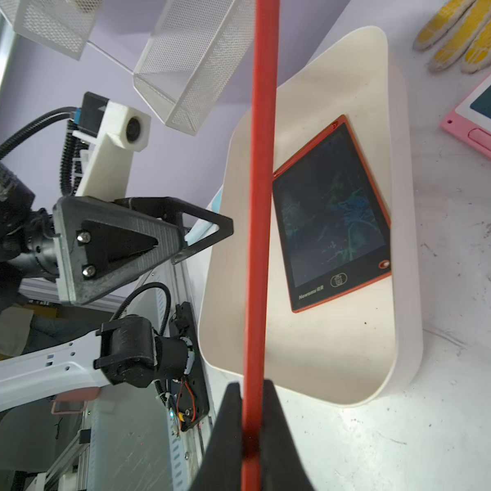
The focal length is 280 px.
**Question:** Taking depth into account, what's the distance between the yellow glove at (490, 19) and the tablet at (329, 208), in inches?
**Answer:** 9 in

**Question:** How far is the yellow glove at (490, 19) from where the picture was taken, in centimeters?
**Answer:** 28 cm

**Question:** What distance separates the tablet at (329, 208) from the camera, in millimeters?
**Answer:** 356 mm

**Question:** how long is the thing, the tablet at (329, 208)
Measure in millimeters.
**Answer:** 221 mm

